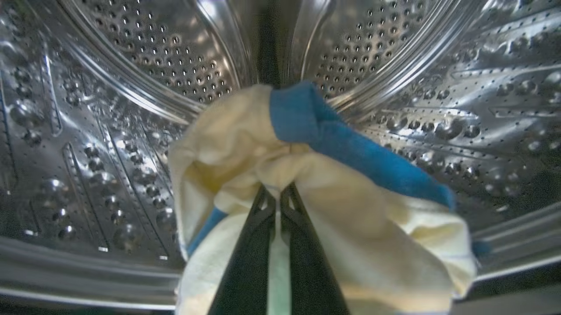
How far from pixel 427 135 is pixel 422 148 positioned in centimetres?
1.3

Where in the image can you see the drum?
(131, 88)

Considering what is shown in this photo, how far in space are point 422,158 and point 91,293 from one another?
264mm

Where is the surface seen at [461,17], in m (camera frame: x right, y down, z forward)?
(0.180, -0.135, 0.201)

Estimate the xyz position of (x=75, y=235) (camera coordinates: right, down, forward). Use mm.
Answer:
(-149, 60, 150)

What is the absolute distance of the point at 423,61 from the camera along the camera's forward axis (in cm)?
22.8

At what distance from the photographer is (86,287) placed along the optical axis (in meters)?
0.113

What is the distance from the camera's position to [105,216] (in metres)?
0.172

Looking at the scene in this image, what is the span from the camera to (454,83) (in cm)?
20.1

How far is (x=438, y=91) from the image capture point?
0.211 meters

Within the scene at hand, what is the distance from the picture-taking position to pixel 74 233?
150mm

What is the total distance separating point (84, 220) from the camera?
0.162 m

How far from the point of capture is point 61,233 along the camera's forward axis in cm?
14.3
